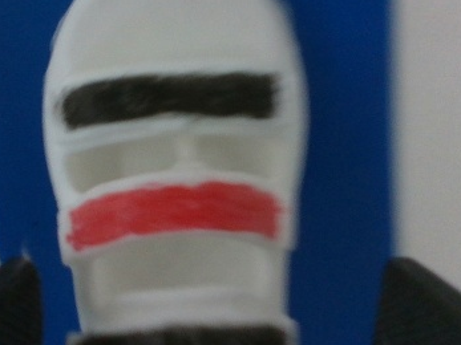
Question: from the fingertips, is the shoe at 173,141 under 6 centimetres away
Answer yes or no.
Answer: Yes.

